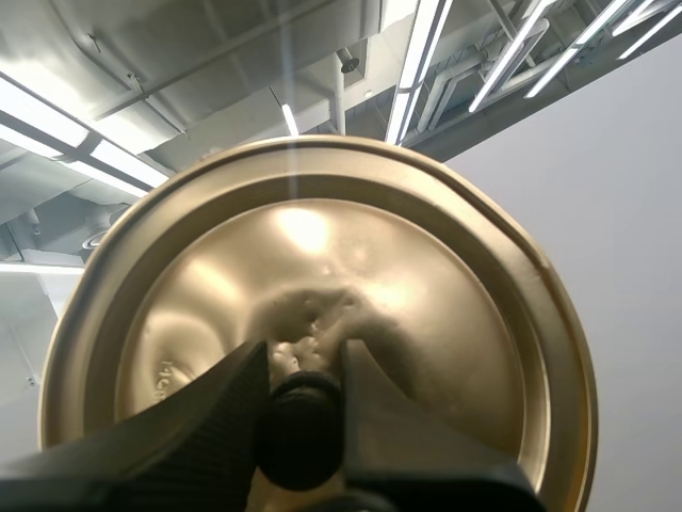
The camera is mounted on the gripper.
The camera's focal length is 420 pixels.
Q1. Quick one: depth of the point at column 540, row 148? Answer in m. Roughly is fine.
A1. ~0.32 m

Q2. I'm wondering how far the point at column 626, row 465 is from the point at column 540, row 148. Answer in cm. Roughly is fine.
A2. ~25 cm

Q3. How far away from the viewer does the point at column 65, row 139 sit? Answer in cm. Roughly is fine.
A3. ~42 cm

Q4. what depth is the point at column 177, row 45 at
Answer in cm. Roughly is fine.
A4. ~43 cm

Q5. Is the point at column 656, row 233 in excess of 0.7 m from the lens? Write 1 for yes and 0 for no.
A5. 0

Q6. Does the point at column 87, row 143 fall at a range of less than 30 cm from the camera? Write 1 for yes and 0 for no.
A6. 0

